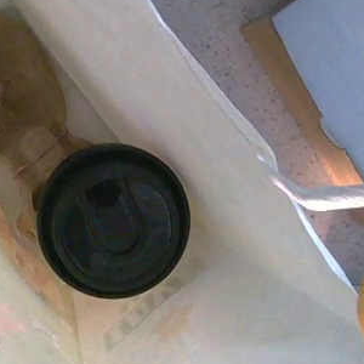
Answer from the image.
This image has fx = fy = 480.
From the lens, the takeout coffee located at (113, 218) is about 26.1 centimeters away.
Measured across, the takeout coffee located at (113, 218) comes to 8.5 centimeters.
